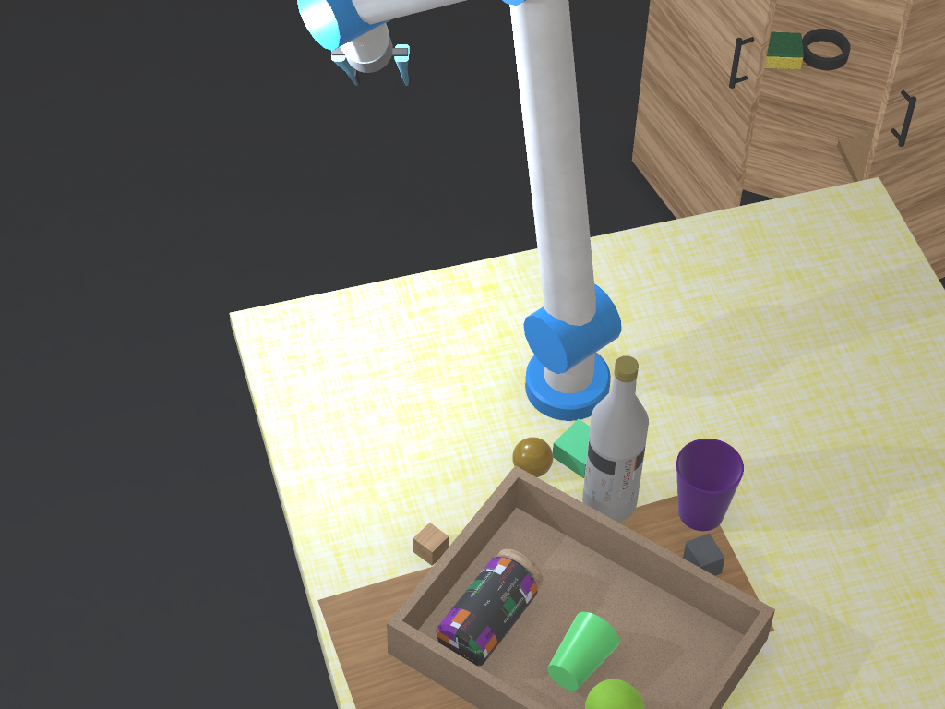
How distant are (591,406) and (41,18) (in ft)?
7.143

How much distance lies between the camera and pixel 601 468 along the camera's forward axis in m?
2.575

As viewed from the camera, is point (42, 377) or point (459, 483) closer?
point (459, 483)

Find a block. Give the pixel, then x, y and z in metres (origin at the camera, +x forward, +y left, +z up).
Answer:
(573, 448), at (2.703, -0.141, -0.131)

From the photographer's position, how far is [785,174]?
4109 mm

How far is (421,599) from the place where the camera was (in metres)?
2.503

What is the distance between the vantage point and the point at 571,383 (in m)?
2.744

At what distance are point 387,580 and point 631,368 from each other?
45.1cm

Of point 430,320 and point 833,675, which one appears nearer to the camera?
point 833,675

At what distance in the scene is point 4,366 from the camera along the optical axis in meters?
3.773

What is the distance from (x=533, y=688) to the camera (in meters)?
2.499

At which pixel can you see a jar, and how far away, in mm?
(490, 606), 2487 mm

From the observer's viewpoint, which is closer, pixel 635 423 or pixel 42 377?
pixel 635 423

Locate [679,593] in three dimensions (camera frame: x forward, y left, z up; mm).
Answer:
(2576, -275, -317)

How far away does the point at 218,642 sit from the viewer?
3397 millimetres

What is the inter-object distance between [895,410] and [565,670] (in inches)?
26.75

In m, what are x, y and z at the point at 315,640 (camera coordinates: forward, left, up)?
(3.402, 0.276, -0.501)

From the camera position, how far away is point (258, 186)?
4.088 meters

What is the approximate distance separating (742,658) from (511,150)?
1920mm
